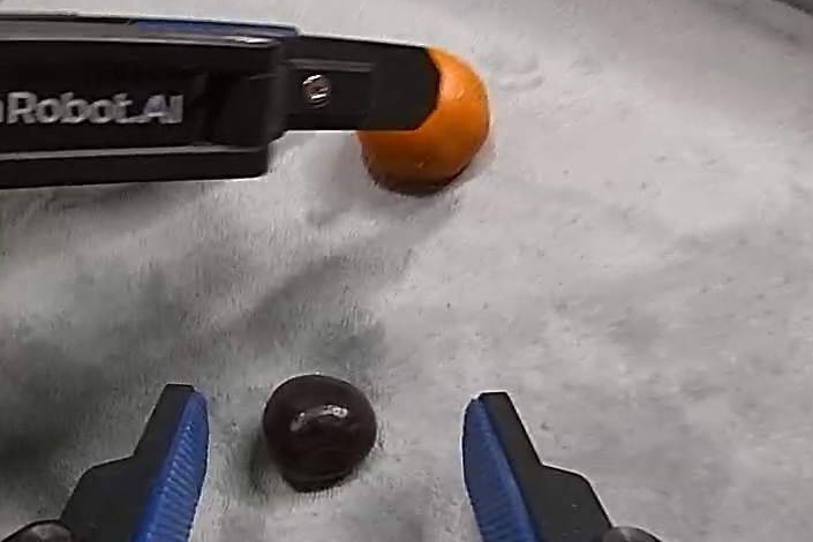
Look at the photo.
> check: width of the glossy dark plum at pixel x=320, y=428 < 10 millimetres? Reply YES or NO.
NO
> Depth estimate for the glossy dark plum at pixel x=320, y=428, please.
0.14 metres
